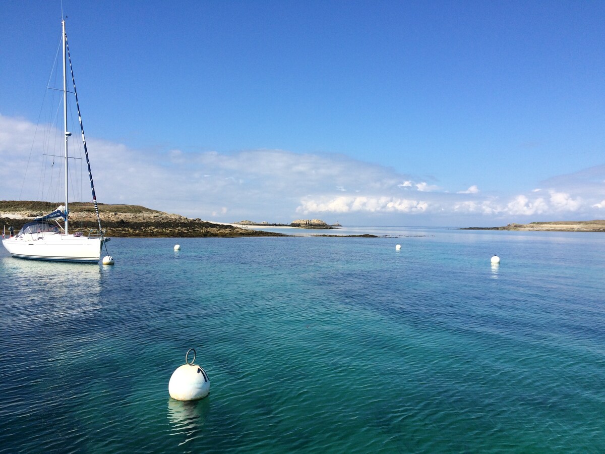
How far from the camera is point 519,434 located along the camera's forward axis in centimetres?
1014

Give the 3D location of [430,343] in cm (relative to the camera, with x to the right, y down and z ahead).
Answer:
(657, 597, 1762)

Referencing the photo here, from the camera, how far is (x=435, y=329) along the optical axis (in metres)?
20.2

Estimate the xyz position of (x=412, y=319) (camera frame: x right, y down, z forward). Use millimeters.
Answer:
(7109, 5970, 22219)

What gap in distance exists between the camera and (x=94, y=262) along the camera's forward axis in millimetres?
44406

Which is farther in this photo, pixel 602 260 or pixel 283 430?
pixel 602 260

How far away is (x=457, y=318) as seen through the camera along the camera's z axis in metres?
22.6

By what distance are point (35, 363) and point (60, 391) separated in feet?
11.1

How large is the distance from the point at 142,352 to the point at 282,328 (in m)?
7.33

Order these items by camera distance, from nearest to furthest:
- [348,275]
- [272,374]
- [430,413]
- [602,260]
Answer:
[430,413] < [272,374] < [348,275] < [602,260]

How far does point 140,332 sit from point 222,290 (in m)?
12.4

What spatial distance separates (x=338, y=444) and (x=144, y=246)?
7193 cm

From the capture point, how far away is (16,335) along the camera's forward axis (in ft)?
56.9

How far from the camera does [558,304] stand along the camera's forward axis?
2733cm

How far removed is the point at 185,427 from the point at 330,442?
13.8ft

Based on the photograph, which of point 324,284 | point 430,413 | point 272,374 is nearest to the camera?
point 430,413

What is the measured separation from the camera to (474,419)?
10828 mm

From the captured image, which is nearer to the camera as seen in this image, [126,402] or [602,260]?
[126,402]

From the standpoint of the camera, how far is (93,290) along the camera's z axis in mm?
28703

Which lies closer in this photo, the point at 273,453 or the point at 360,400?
the point at 273,453

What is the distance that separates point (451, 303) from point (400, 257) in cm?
3806

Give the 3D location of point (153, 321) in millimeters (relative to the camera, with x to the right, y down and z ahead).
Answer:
(-8920, 5611, 20547)

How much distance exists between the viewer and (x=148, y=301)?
25.4m
